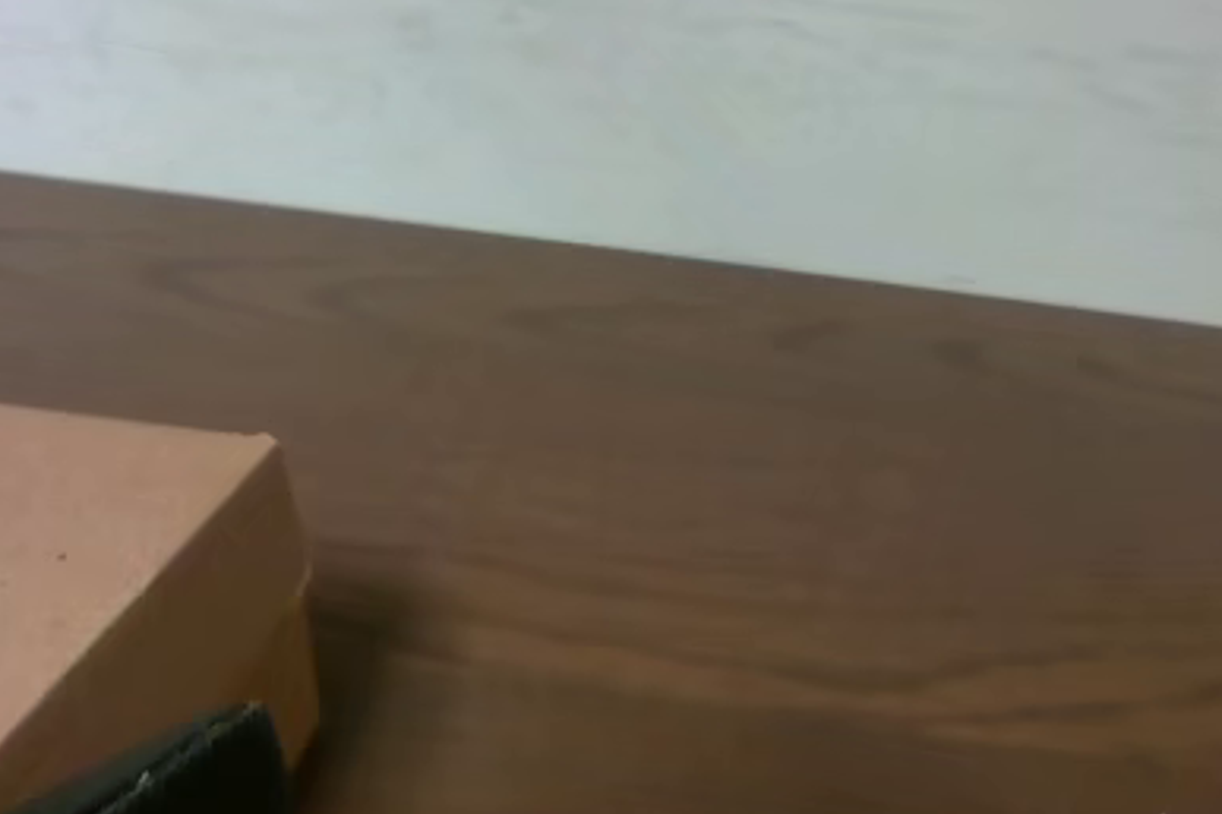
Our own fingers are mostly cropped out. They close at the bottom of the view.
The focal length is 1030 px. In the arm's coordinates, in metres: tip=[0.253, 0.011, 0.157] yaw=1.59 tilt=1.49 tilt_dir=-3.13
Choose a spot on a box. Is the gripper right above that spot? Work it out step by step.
Box: at (39, 566)
Where the gripper would land: below the image
Gap right in the image ≈ -0.136 m
Gap up in the image ≈ 0.090 m
Image right, in the arm's axes = (cos(yaw), sin(yaw)) = (cos(1.59), sin(1.59)) = (-0.019, 1.000)
Image up, in the arm's axes = (-sin(yaw), cos(yaw)) = (-1.000, -0.019)
Move = gap right × image right + gap up × image up = -0.136 × (-0.019, 1.000) + 0.090 × (-1.000, -0.019) = (-0.087, -0.138) m
Goal = tip + move = (0.253, 0.011) + (-0.087, -0.138) = (0.166, -0.127) m
Distance to move = √((-0.087)² + (-0.138)²) = 0.163 m
Lined up (within 0.02 m)? 0.163 ≥ 0.02, so no
